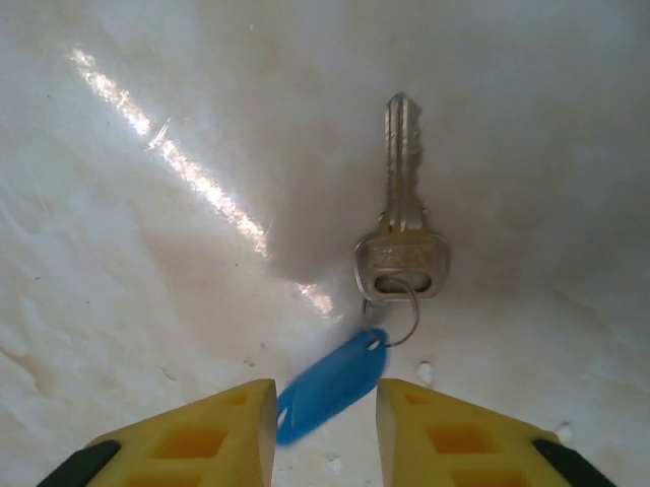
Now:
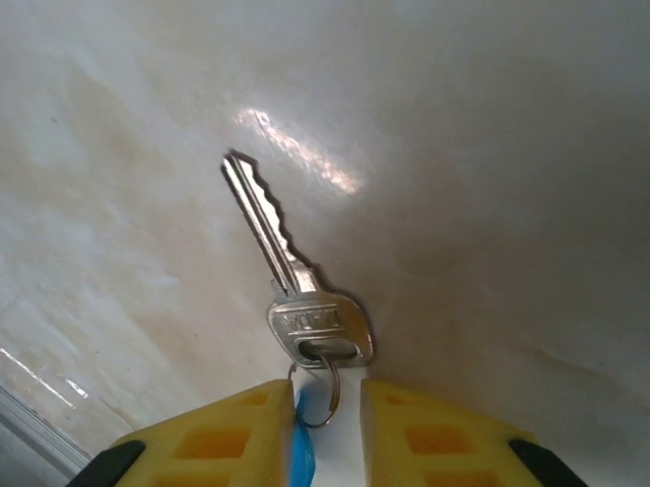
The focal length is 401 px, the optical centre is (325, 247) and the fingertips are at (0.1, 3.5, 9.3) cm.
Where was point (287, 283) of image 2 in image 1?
[396, 220]
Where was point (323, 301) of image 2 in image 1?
[421, 240]
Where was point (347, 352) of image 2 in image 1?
[420, 286]
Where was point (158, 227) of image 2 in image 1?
[261, 143]
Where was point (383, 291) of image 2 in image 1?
[475, 238]
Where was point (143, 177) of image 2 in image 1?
[276, 88]
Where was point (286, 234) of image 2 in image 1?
[415, 178]
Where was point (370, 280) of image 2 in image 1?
[466, 227]
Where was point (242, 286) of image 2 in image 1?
[337, 217]
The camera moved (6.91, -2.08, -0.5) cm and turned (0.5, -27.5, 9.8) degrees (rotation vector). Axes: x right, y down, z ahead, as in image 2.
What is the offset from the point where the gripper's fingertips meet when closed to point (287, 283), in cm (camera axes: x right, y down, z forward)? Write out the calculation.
Same point in image 1: (396, 220)
Lens distortion: small
Corrected for the turn = (396, 220) rotated by (-0.5, 27.5, -9.8) degrees = (624, 184)
Disparity in x = 624 − 287 = 337 px
Pixels from centre = 624 − 325 = 299 px
Depth = (focal length × move right − pixels from centre × move ahead) ÷ disparity = (401 × 6.91 − 299 × (-0.5)) ÷ 337 = (2770.91 − (-149.5)) ÷ 337 = 2920.41 ÷ 337 = 8.7 cm
Right of the camera = (x − centre x) × depth ÷ focal length = (287 − 325) × 8.7 ÷ 401 = -0.8 cm
Down from the camera = (y − centre y) × depth ÷ focal length = (283 − 247) × 8.7 ÷ 401 = 0.8 cm
Offset = (right, down, depth) − fingertips = (-0.8, 0.8, 8.7) − (0.1, 3.5, 9.3) = (-0.9, -2.7, -0.6) cm
Is that point where the fingertips would close? no
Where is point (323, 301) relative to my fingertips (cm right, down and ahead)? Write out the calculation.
Same point in image 1: (421, 240)
Lens distortion: small
Corrected for the turn = (421, 240) rotated by (-0.5, 27.5, -9.8) degrees = (668, 201)
Disparity in x = 668 − 323 = 345 px
Pixels from centre = 668 − 325 = 343 px
Depth = (focal length × move right − pixels from centre × move ahead) ÷ disparity = (401 × 6.91 − 343 × (-0.5)) ÷ 345 = (2770.91 − (-171.5)) ÷ 345 = 2942.41 ÷ 345 = 8.5 cm
Right of the camera = (x − centre x) × depth ÷ focal length = (323 − 325) × 8.5 ÷ 401 = 0.0 cm
Down from the camera = (y − centre y) × depth ÷ focal length = (301 − 247) × 8.5 ÷ 401 = 1.1 cm
Offset = (right, down, depth) − fingertips = (0.0, 1.1, 8.5) − (0.1, 3.5, 9.3) = (-0.1, -2.4, -0.8) cm
Is that point where the fingertips would close? no
